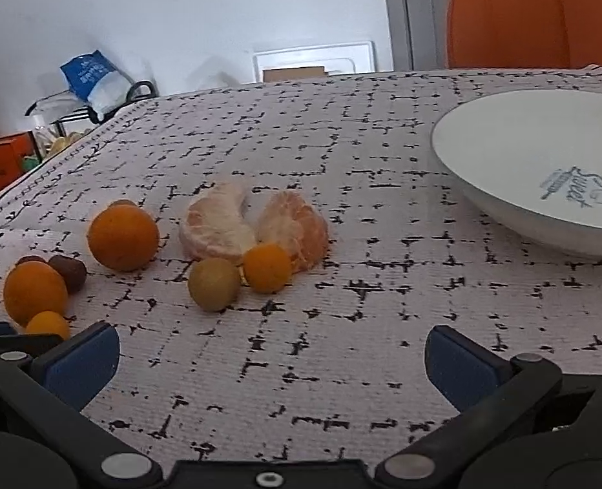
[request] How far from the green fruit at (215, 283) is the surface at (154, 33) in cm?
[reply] 190.0 centimetres
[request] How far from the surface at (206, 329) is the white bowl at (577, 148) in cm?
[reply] 28.0 centimetres
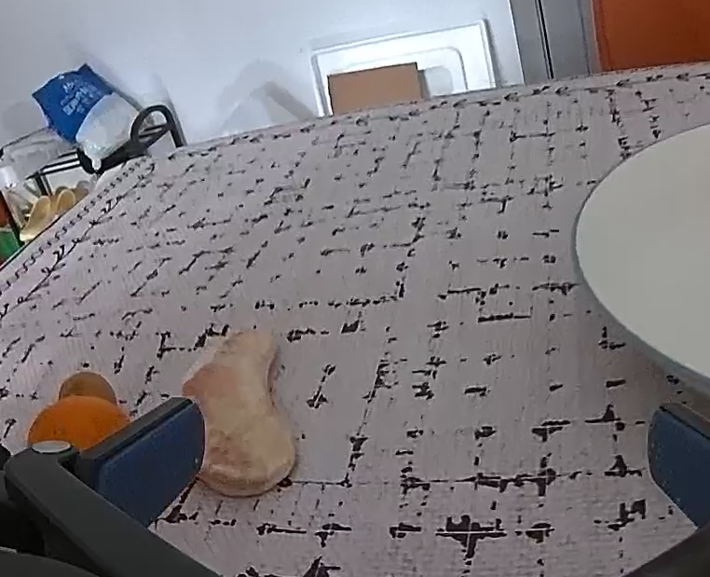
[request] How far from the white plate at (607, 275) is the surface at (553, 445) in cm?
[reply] 6.1 centimetres
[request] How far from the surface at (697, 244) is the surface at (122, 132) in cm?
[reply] 183.1 centimetres
